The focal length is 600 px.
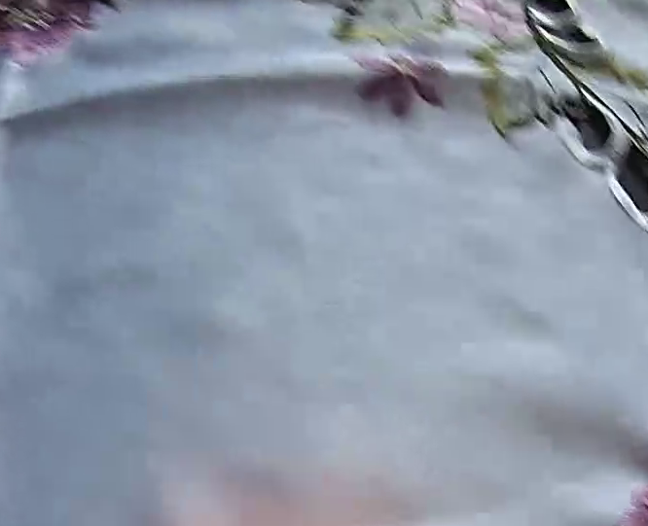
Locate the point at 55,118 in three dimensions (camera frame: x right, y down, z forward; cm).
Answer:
(-8.2, -5.1, 17.5)

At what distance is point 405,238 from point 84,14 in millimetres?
147

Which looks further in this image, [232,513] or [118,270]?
[118,270]

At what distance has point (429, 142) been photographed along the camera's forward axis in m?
0.176

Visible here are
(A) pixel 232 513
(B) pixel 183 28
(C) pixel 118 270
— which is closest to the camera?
(A) pixel 232 513

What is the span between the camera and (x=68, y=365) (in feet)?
0.450

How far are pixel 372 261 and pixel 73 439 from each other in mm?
87

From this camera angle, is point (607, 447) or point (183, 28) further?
point (183, 28)

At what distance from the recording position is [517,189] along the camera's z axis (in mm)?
170

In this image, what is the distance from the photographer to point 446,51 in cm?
19.6

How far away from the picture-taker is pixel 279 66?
187mm

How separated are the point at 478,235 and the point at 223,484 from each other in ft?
0.308

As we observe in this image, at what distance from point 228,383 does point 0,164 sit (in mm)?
103

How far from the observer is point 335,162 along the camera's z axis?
0.170 meters

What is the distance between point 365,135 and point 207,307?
0.231ft

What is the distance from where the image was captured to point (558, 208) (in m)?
0.168

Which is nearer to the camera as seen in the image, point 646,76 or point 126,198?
point 126,198

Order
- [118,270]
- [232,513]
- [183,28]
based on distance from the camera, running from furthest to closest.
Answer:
[183,28] → [118,270] → [232,513]

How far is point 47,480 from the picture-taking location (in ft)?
0.401

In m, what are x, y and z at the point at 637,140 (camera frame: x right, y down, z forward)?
(0.108, -0.049, 0.186)

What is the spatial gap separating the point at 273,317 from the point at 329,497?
46mm

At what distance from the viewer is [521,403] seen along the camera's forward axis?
0.139m

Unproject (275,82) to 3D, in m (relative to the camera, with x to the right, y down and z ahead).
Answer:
(-0.014, -0.058, 0.184)
